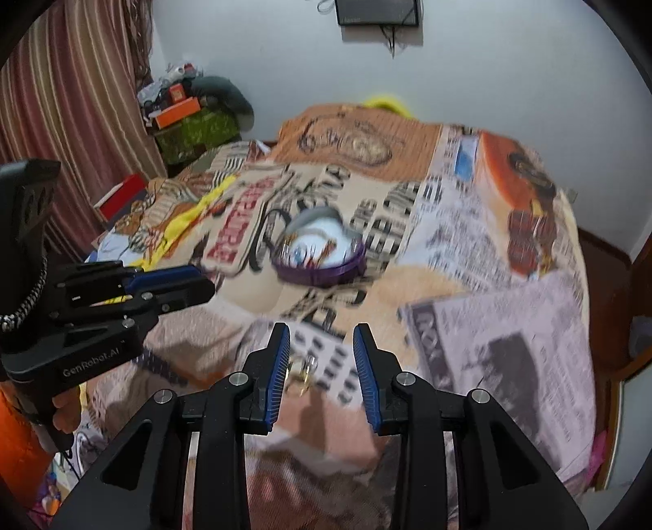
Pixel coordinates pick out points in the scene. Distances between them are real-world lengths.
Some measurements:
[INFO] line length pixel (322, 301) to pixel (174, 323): 16.6 cm
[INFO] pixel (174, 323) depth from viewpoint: 24.3 cm
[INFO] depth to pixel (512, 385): 16.3 cm
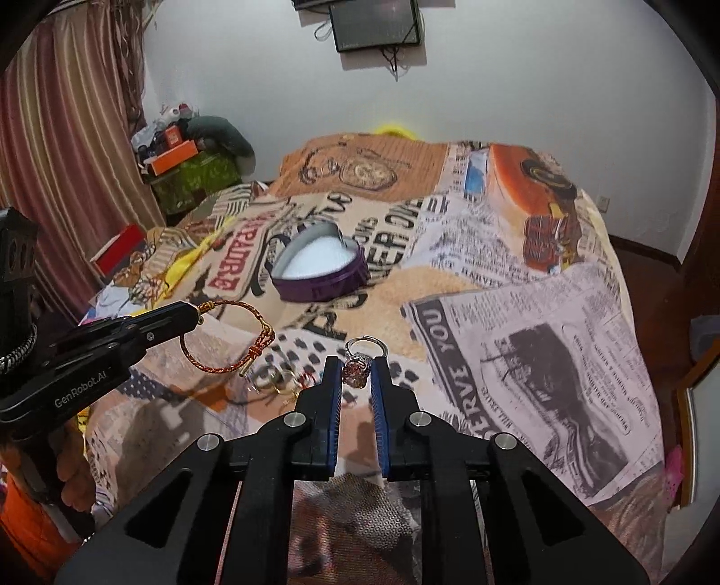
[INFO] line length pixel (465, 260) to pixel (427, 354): 13.0 cm
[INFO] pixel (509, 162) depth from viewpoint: 53.7 cm
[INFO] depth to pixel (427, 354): 19.5 cm
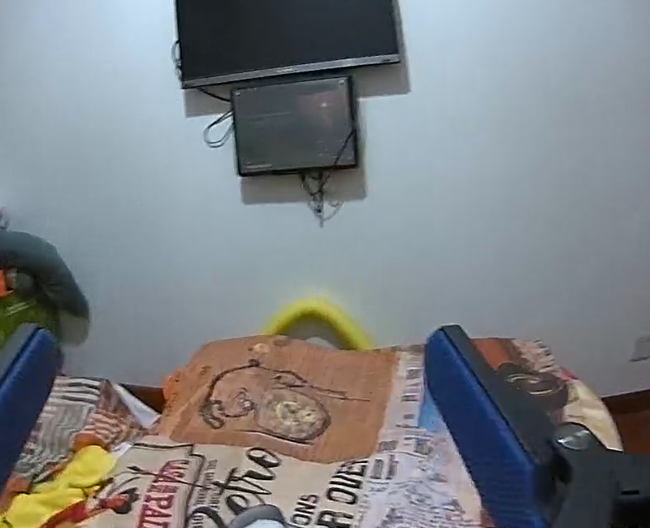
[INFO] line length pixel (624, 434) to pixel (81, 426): 173.3 cm
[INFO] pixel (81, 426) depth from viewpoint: 108.7 cm
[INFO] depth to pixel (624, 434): 150.4 cm
